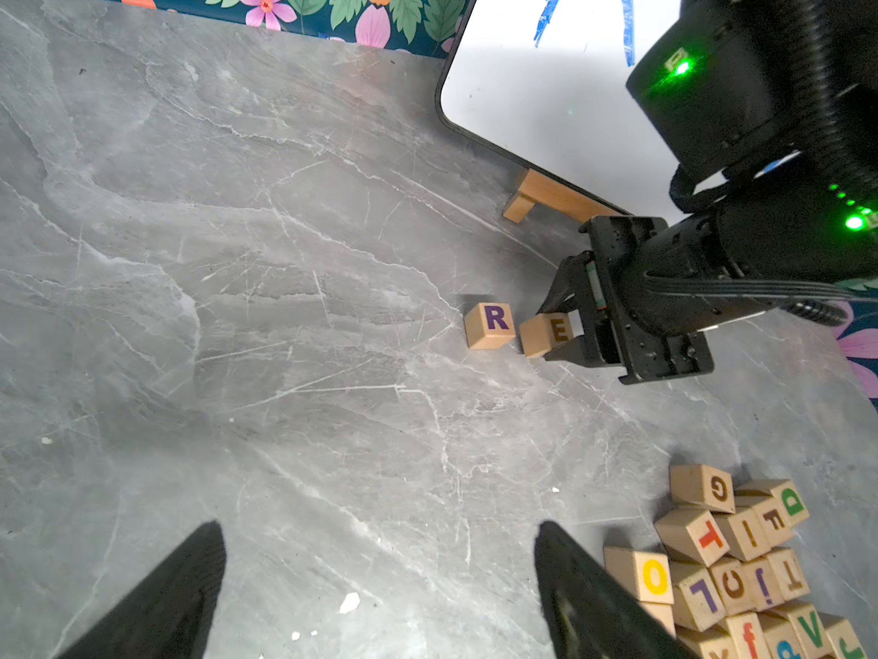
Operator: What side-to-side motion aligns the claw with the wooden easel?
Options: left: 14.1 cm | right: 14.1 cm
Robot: right: 14.1 cm
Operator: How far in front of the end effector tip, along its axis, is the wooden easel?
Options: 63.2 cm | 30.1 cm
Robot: 30.1 cm
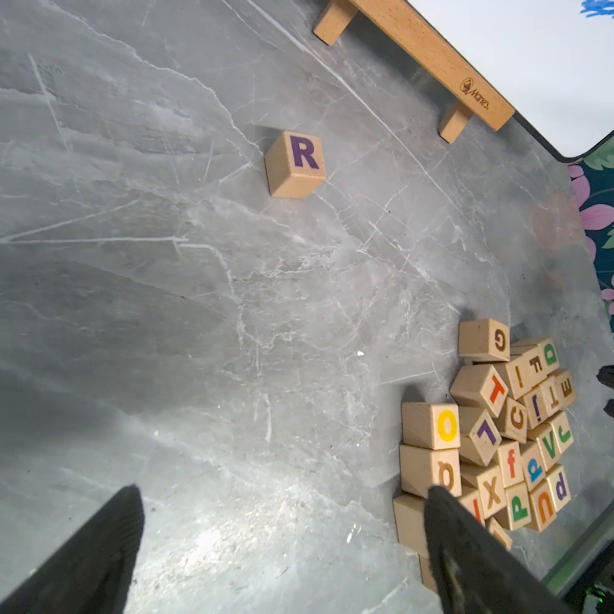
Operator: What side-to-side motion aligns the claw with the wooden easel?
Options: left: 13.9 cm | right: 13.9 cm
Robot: right: 13.9 cm
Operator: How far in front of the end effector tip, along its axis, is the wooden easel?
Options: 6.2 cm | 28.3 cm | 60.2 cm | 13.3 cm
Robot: 28.3 cm
